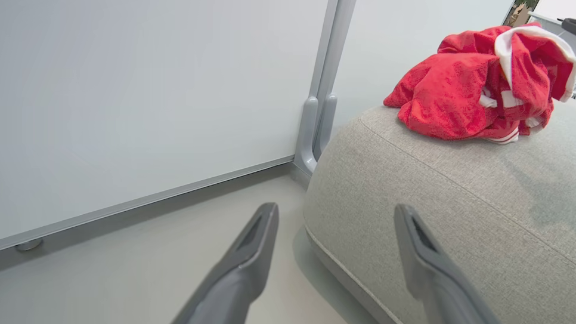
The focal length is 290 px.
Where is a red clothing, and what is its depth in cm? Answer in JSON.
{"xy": [479, 90], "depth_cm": 34.9}
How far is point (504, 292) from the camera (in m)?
0.308
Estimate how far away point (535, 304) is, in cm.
29.3
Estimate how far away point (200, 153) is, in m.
0.569
